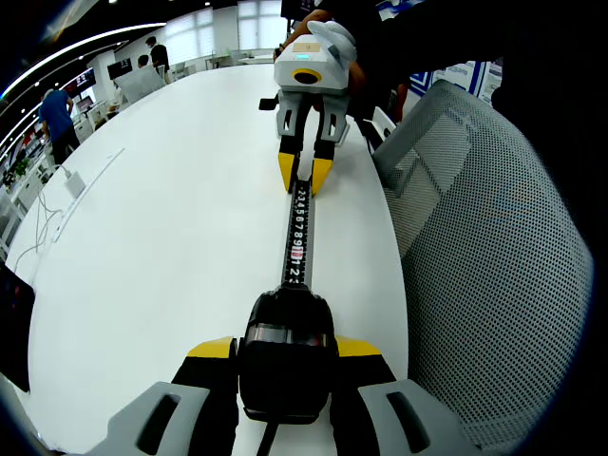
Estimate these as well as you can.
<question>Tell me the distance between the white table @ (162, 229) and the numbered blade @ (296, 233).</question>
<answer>161 mm</answer>
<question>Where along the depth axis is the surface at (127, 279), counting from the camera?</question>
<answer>168 mm</answer>
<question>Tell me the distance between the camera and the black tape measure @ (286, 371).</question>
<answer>71 mm</answer>
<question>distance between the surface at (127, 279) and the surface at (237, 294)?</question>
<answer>135 mm</answer>
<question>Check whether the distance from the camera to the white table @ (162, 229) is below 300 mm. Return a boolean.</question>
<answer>true</answer>
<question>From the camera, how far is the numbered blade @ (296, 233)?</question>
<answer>207 mm</answer>
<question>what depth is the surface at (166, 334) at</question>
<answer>144 mm</answer>
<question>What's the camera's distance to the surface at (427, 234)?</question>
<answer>202 mm</answer>
